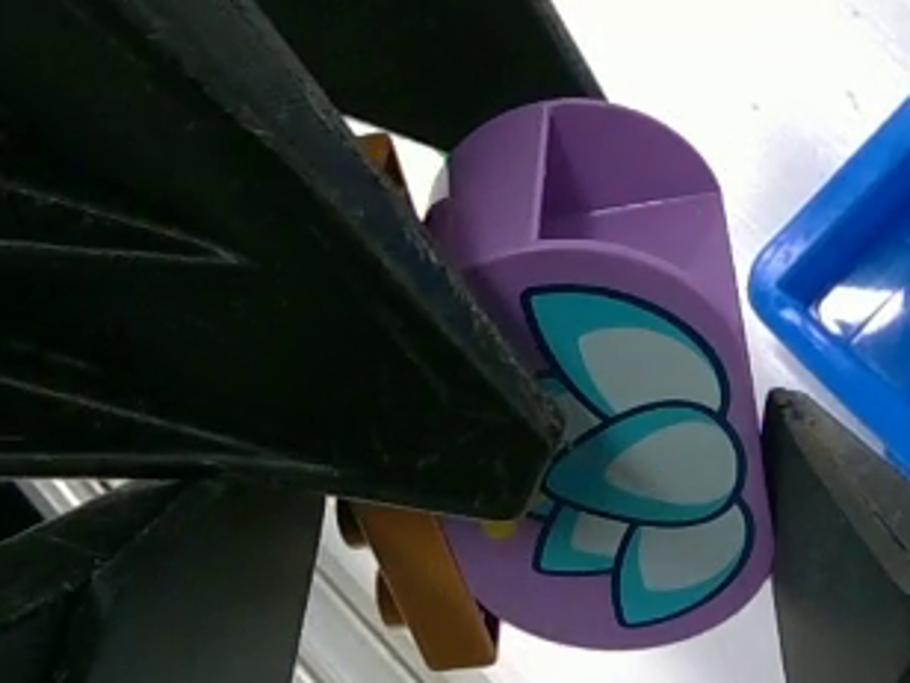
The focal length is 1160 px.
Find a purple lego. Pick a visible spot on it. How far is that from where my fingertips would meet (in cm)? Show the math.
Where the fingertips would meet: pixel (541, 416), depth ≈ 14.9 cm
Purple lego: pixel (577, 214), depth ≈ 14.0 cm
Ahead = object depth - fingertip depth = 14.0 - 14.9 = -0.9 cm
Right of the fingertips ≈ 0.5 cm
Down from the fingertips ≈ -2.5 cm
Straight-line distance = √(ahead² + right² + down²) = √((-0.9)² + 0.5² + (-2.5)²) = 2.7 cm
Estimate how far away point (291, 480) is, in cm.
10.8
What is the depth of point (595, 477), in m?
0.127
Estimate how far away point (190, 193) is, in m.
0.089
